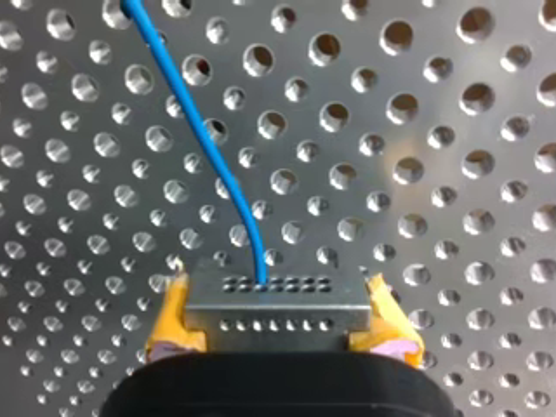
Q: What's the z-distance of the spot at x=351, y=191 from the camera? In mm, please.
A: 173 mm.
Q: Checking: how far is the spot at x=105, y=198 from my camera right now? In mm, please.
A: 195 mm.
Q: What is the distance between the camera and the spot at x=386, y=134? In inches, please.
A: 6.3 in.
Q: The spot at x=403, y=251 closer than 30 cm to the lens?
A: Yes.
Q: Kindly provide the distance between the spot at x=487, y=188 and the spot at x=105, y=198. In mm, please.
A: 133 mm.
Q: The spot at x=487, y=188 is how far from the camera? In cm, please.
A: 16.4 cm.
